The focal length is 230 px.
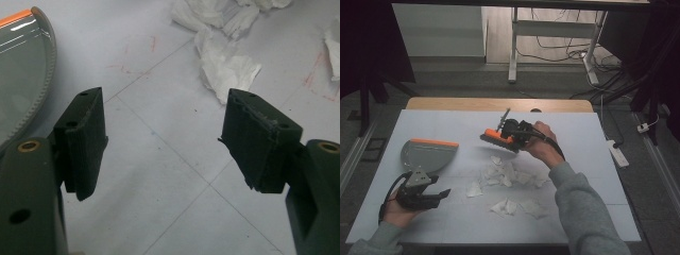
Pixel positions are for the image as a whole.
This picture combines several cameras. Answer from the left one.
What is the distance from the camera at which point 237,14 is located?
8.51 inches

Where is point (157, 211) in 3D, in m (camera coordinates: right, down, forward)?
(-0.008, 0.050, 0.139)

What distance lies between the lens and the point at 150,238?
0.131 m

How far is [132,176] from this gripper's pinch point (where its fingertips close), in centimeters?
5.7

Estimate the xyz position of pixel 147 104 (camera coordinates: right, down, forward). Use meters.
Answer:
(-0.017, -0.017, 0.172)

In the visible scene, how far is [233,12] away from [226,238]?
0.633ft

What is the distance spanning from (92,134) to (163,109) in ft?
0.295

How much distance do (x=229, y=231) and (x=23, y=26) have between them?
9.06 inches

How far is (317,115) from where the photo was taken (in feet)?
0.577

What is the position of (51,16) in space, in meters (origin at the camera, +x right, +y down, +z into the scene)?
(-0.113, -0.106, 0.210)

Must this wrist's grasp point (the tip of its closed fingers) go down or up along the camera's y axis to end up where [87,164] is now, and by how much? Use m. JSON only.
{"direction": "down", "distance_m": 0.018}

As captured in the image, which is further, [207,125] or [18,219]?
[207,125]

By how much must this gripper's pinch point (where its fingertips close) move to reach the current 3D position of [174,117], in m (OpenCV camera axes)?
(0.007, -0.003, 0.061)

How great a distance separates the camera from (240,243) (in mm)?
134

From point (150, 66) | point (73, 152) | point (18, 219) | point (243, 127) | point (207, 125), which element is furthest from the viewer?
point (150, 66)

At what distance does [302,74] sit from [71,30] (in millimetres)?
201

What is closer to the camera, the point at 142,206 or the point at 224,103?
the point at 142,206

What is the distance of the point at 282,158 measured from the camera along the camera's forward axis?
83 millimetres

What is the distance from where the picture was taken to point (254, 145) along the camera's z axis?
91 mm

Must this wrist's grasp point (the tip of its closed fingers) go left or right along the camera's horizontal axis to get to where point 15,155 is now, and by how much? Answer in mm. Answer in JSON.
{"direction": "left", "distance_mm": 44}

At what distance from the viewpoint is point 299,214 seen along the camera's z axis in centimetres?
7.3

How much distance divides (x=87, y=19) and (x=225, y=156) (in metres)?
0.175

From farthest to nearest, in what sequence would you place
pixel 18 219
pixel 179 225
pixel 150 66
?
pixel 150 66, pixel 179 225, pixel 18 219

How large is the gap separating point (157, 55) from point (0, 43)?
137 millimetres

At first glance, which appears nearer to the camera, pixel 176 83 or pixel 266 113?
pixel 266 113

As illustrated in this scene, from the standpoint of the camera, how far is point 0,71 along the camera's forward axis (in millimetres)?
175

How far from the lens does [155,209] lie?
0.456 feet
